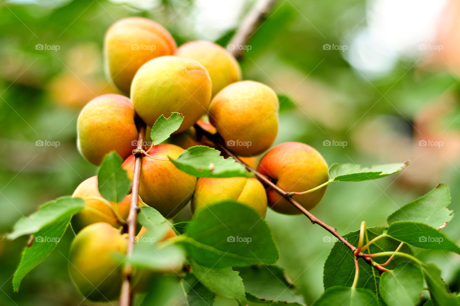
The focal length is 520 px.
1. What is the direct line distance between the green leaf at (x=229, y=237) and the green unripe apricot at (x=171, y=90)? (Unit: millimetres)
93 millimetres
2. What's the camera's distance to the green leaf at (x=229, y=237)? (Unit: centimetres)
24.4 centimetres
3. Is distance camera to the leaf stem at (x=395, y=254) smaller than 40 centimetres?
yes
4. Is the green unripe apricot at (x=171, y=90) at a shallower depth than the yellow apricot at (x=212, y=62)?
yes
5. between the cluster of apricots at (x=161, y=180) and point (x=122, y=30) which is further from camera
point (x=122, y=30)
